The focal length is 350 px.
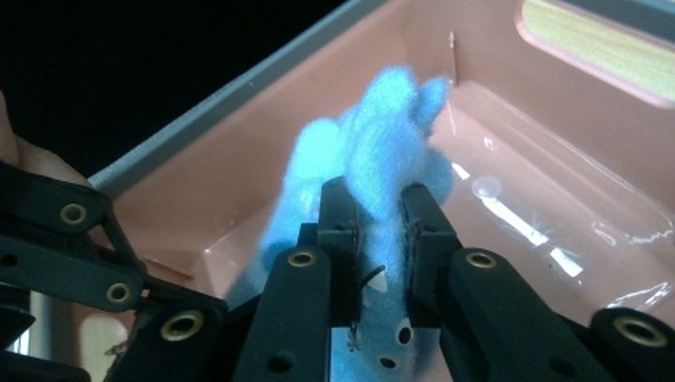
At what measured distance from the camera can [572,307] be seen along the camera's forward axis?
0.513 ft

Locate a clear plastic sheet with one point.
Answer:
[559, 231]

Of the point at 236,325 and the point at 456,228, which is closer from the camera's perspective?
the point at 236,325

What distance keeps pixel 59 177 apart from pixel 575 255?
20.5 cm

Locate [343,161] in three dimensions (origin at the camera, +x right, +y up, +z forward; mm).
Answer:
(2, 8, 99)

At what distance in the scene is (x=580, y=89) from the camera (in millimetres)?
165

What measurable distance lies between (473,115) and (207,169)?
0.553 feet

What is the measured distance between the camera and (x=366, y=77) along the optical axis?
0.215m

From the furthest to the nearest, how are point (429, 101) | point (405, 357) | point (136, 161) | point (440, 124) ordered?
point (440, 124), point (136, 161), point (429, 101), point (405, 357)

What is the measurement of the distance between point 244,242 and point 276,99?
3.95 inches

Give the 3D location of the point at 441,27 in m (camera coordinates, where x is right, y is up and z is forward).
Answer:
(0.063, 0.098, 0.208)

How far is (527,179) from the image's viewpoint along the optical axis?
190mm

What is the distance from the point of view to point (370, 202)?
3.44 inches

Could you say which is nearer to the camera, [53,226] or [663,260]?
[53,226]

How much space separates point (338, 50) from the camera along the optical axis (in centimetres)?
19.4

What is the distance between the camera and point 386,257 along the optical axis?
82 mm

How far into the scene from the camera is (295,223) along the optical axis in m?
0.096

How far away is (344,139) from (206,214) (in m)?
0.152
